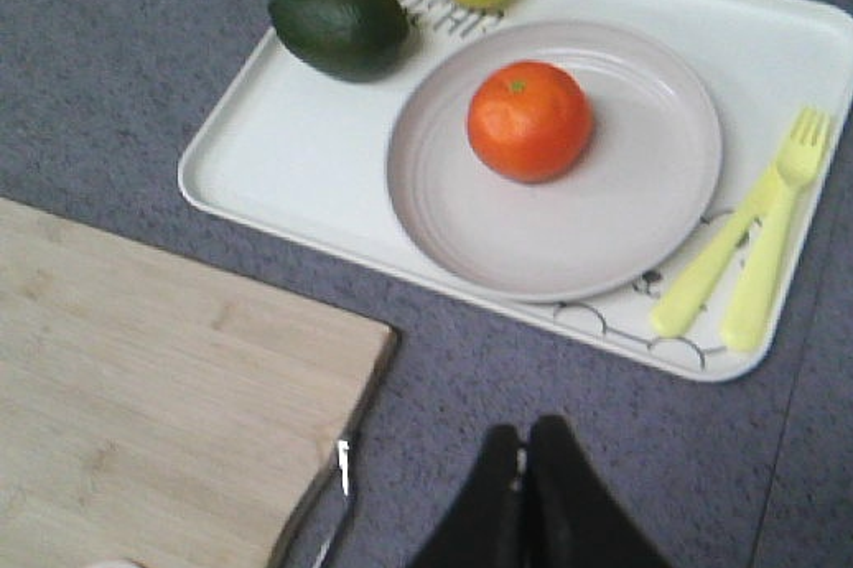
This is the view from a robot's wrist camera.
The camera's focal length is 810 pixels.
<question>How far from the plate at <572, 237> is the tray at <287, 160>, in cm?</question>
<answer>My estimate is 19.2 cm.</answer>
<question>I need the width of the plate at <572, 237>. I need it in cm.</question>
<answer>Looks like 19.4 cm.</answer>
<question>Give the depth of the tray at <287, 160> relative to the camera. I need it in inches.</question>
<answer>It's about 20.4 in away.</answer>
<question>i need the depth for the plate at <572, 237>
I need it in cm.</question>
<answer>That's 47.1 cm.</answer>
